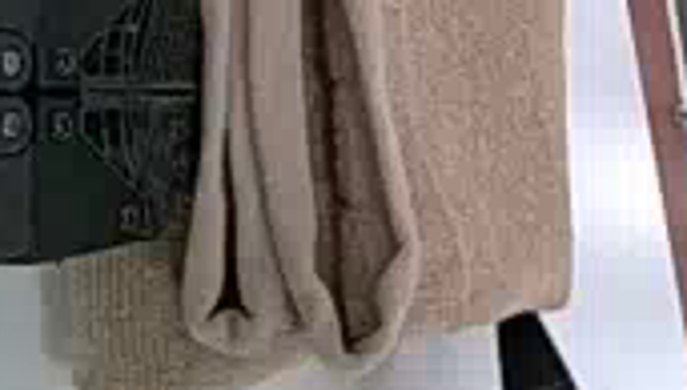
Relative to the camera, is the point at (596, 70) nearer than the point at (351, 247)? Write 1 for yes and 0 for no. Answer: 0
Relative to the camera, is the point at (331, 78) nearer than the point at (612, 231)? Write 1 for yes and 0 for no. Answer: 1
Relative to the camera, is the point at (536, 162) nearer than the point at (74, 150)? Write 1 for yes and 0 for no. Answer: 0
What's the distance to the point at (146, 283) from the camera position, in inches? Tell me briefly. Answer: The estimated depth of the point at (146, 283) from the camera is 9.1 inches.
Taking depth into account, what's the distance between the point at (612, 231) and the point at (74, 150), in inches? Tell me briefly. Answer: Measured point to point, the point at (612, 231) and the point at (74, 150) are 15.9 inches apart.
